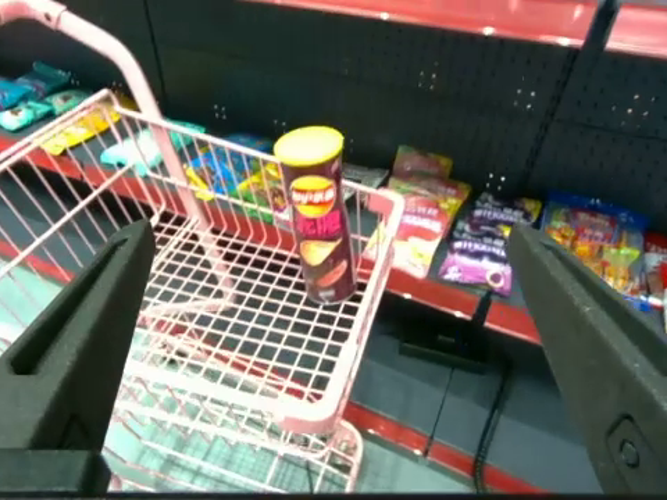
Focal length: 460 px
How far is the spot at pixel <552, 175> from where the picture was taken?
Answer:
846 millimetres
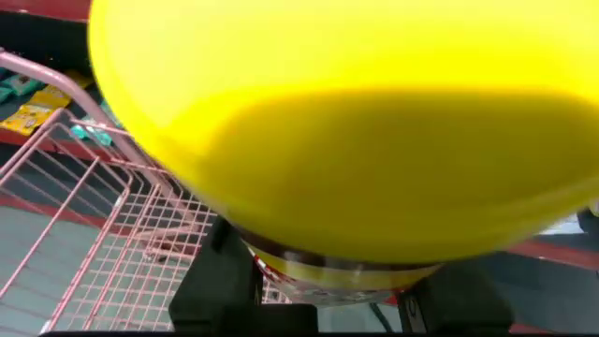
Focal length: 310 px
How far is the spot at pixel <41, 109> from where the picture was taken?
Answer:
899 millimetres
